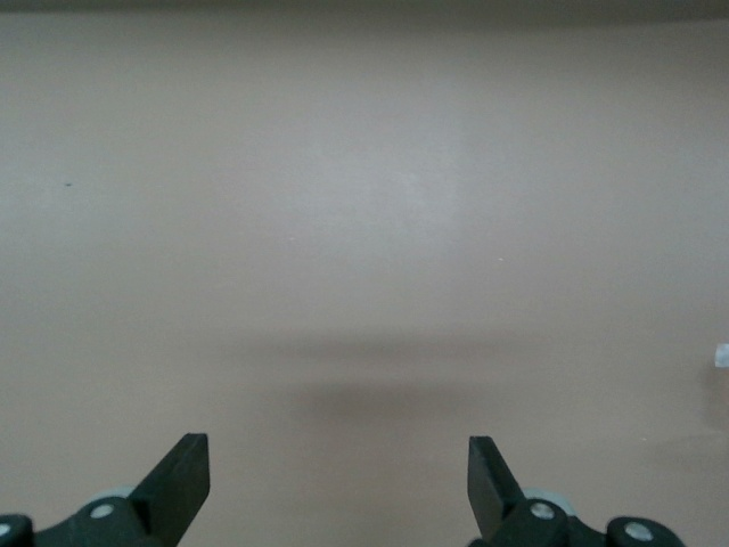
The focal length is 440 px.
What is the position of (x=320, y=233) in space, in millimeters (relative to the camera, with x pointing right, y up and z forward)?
(-63, 60, 584)

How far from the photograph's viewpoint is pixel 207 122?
0.58 m

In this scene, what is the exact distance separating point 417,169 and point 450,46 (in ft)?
0.53

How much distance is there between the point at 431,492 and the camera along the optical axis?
603 mm

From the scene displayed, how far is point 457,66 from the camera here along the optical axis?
22.06 inches

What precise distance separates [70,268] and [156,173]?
18.0 cm

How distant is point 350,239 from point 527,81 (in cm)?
30.3

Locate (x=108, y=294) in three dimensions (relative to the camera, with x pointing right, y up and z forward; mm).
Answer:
(-356, -22, 603)

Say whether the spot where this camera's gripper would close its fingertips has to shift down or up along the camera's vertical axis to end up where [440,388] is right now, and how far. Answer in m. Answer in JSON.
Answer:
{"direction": "down", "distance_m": 0.085}

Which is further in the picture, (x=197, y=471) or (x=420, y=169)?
(x=420, y=169)

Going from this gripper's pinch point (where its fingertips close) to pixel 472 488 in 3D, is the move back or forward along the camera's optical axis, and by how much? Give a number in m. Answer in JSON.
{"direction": "back", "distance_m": 0.019}

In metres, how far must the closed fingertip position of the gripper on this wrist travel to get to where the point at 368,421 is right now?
0.46

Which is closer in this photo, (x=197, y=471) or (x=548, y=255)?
(x=197, y=471)

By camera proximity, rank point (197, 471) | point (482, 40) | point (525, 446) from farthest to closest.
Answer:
point (525, 446)
point (482, 40)
point (197, 471)

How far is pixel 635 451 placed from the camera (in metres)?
0.59

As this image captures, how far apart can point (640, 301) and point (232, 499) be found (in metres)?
0.62

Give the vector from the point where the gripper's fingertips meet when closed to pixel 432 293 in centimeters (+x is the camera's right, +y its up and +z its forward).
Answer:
(9.5, 4.2, 41.9)

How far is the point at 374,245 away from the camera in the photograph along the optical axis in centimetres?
58.2

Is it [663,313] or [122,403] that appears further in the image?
[122,403]

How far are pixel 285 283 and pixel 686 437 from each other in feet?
1.88

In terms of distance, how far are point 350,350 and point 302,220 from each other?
184 mm

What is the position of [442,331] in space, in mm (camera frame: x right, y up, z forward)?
(99, -70, 587)

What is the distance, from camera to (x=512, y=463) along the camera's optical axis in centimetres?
59.5

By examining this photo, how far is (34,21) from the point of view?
579mm

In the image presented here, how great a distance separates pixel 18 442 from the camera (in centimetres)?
62.4

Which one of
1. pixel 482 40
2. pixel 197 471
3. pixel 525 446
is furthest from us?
pixel 525 446

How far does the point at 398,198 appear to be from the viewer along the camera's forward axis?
1.891 ft
